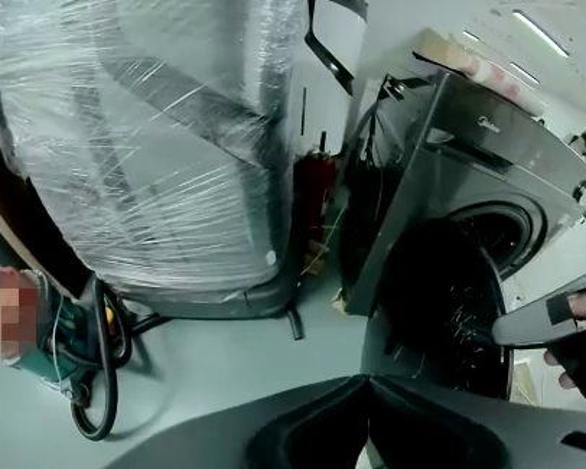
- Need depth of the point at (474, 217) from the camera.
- Depth: 40.1 cm.
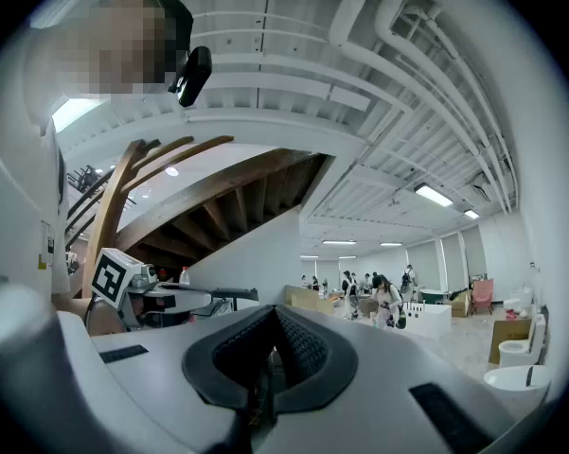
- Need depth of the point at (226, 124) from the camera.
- Depth: 90.6 cm.
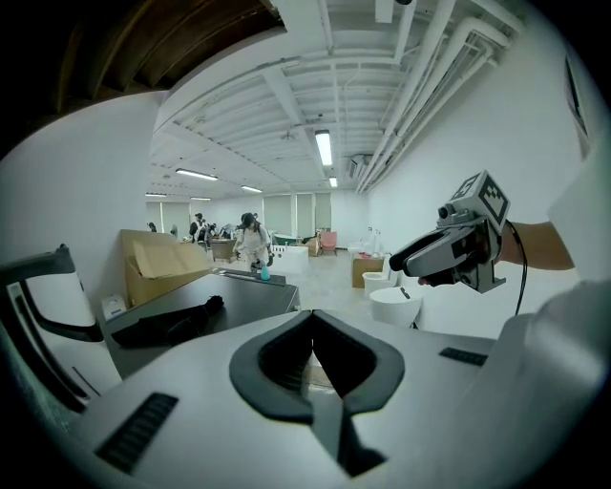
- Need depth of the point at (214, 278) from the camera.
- Depth: 64.8 cm.
